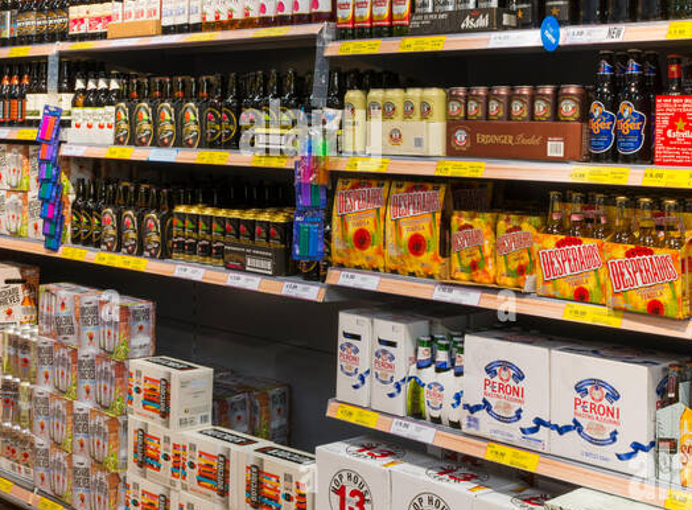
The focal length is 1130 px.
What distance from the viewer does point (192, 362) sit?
4503mm

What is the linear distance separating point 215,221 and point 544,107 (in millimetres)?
1372

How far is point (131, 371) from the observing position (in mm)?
4091

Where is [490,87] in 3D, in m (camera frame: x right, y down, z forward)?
(0.40, -0.46, 3.09)

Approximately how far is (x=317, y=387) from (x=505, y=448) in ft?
4.18

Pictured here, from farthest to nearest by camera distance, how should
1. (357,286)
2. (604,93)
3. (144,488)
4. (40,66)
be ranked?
(40,66), (144,488), (357,286), (604,93)

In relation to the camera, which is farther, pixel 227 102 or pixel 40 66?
pixel 40 66

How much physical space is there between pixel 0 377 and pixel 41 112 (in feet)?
3.69

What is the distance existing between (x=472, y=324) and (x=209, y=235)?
1.02 m

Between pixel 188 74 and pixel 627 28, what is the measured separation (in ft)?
7.80

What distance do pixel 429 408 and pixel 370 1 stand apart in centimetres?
121

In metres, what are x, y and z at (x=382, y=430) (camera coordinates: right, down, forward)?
(0.11, 0.53, 3.45)

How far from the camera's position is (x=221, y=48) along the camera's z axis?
4.24 meters

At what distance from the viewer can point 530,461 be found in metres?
3.04

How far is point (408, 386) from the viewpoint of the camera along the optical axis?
3349 millimetres

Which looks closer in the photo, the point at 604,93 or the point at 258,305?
the point at 604,93

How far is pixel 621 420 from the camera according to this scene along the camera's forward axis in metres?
2.85

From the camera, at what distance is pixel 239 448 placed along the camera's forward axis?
3716mm

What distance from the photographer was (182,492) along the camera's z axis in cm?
391

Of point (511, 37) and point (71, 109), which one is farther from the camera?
point (71, 109)

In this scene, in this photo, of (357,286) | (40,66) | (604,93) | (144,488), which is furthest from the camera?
(40,66)

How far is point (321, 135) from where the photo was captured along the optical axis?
353cm

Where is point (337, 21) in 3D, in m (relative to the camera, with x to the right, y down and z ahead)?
(-0.03, -0.72, 3.47)
